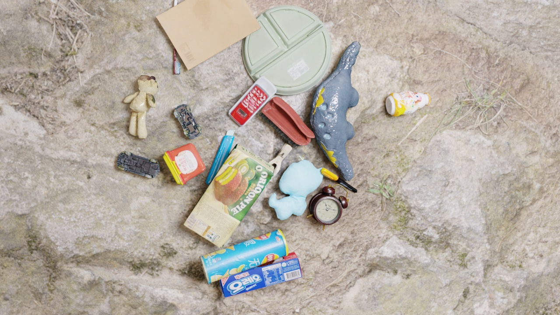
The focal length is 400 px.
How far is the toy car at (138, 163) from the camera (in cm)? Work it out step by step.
Edge pixels: (117, 159), (159, 171)
Real size across the line of sight ≈ 11.0 cm
Apparent size = √((159 − 117)² + (171 − 159)²) = 44 px
Depth = focal length × real size / apparent size = 400 × 11.0 / 44 = 100.0 cm
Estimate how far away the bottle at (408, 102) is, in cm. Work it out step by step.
Edge pixels: (385, 106), (430, 99)
Real size across the line of sight ≈ 11.9 cm
Apparent size = √((430 − 385)² + (106 − 99)²) = 46 px
Depth = focal length × real size / apparent size = 400 × 11.9 / 46 = 103.5 cm
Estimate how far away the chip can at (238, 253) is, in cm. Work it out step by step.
Edge pixels: (203, 270), (286, 241)
Real size across the line of sight ≈ 21.8 cm
Apparent size = √((286 − 203)² + (270 − 241)²) = 88 px
Depth = focal length × real size / apparent size = 400 × 21.8 / 88 = 99.1 cm
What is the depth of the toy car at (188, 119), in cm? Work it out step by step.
Edge pixels: (178, 105), (196, 137)
Real size across the line of sight ≈ 9.1 cm
Apparent size = √((196 − 178)² + (137 − 105)²) = 37 px
Depth = focal length × real size / apparent size = 400 × 9.1 / 37 = 98.4 cm
